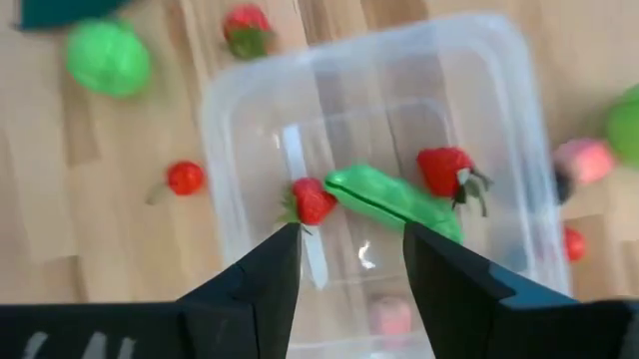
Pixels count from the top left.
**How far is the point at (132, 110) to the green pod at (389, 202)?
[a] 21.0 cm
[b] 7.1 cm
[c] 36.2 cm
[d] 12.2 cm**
a

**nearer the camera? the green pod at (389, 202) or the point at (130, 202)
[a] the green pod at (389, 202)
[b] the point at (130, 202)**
a

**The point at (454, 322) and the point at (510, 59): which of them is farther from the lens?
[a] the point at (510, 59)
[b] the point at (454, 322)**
a

